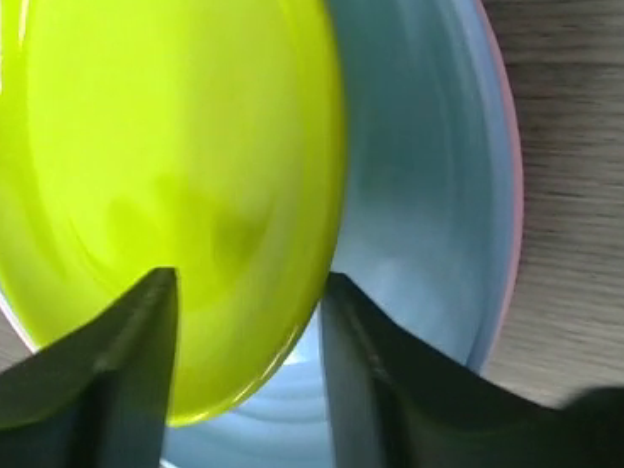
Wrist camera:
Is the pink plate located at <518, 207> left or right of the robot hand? right
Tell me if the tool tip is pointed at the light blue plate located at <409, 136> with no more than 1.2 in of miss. nope
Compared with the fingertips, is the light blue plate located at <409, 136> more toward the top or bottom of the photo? top
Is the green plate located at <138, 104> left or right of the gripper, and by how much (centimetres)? left 2.9 cm
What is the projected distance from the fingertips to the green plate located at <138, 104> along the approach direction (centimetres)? 4.9 cm
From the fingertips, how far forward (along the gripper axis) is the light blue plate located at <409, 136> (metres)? 0.026 m
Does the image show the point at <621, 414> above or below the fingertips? below
